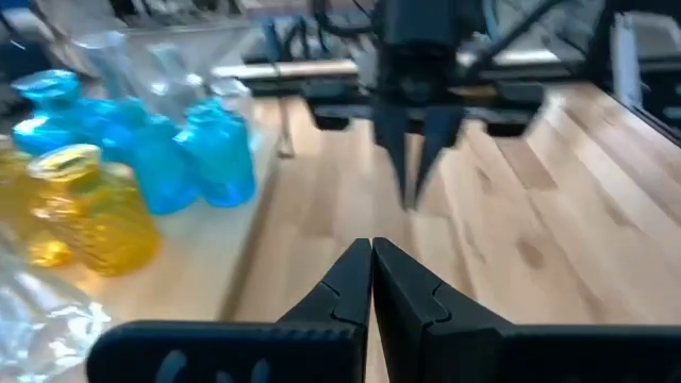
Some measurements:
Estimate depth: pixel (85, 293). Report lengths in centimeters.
Maybe 27.9 centimeters.
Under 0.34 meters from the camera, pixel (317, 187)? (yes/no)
no
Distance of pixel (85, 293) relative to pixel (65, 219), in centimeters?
Estimated: 6.7 centimeters.
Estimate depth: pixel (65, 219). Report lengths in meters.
Roughly 0.255 meters.
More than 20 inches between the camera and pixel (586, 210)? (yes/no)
no
